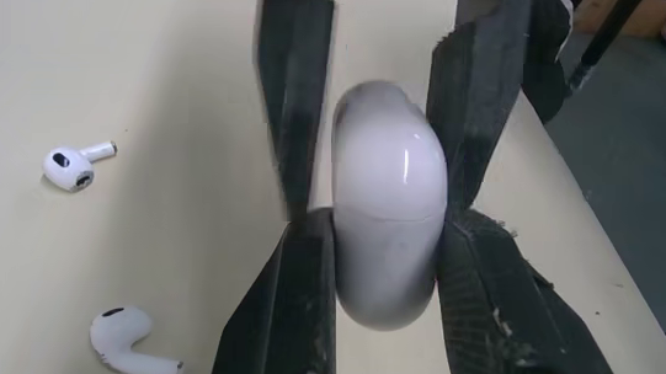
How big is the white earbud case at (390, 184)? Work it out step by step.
Real size ≈ 4.5 cm
Edge pixels: (390, 83), (390, 330)
Size in pixels = 330 - 83 = 247 px
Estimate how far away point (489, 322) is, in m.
0.063
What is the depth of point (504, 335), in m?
0.060
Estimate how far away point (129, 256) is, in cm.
16.2
